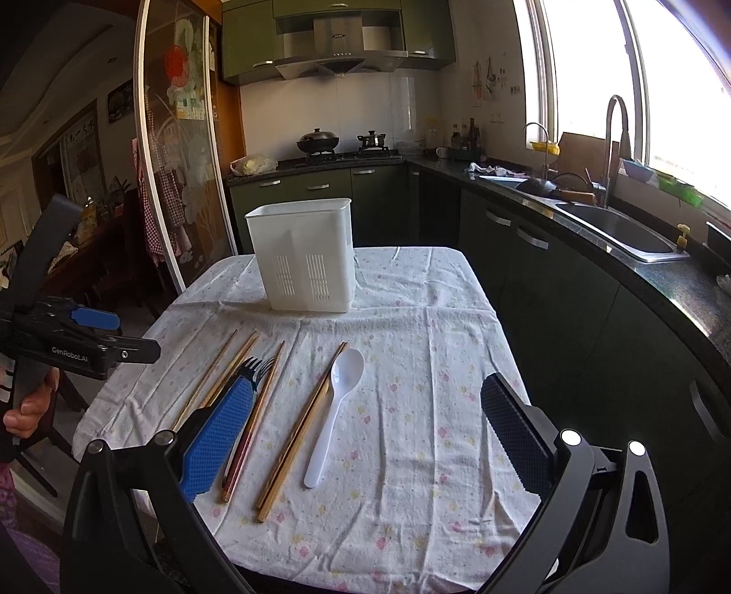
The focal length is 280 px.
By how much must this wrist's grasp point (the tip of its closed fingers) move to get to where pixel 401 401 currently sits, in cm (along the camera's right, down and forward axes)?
(3.8, 6.6, 14.7)

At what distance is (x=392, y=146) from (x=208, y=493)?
99.86 inches

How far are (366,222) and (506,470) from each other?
195.0cm

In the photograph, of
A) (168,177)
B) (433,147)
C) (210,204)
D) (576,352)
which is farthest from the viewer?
(433,147)

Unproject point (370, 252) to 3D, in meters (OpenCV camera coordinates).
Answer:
(0.016, -0.106, 0.601)

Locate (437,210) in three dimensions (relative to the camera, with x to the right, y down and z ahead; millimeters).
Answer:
(382, -465, 1353)

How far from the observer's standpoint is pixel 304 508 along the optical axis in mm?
184

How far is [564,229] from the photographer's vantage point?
0.49m

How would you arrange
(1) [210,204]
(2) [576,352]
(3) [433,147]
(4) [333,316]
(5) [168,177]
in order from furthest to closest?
(3) [433,147] > (1) [210,204] > (5) [168,177] > (2) [576,352] > (4) [333,316]

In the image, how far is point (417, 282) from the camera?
1.564 ft

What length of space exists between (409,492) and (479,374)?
159 millimetres

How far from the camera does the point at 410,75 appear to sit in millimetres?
1822

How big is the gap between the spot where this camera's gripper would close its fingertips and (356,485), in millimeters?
140

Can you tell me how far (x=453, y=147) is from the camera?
1710mm

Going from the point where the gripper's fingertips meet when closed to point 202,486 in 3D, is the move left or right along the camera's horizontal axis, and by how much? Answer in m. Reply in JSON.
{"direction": "left", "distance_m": 0.051}

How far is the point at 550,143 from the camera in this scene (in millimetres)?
998

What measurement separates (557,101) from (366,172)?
4.418 ft

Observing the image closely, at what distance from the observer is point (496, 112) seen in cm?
135.8

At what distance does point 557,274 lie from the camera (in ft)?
1.79

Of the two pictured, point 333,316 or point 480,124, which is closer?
point 333,316

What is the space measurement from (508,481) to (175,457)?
0.802 ft

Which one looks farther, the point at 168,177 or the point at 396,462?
the point at 168,177

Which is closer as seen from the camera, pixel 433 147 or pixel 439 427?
pixel 439 427

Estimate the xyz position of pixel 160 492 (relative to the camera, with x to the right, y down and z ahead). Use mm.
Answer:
(-50, 47, 43)

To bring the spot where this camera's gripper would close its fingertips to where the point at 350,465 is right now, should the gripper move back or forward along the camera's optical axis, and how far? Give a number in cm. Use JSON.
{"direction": "forward", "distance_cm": 9.1}

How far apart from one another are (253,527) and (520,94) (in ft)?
6.26

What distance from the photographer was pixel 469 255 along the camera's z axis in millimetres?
1064
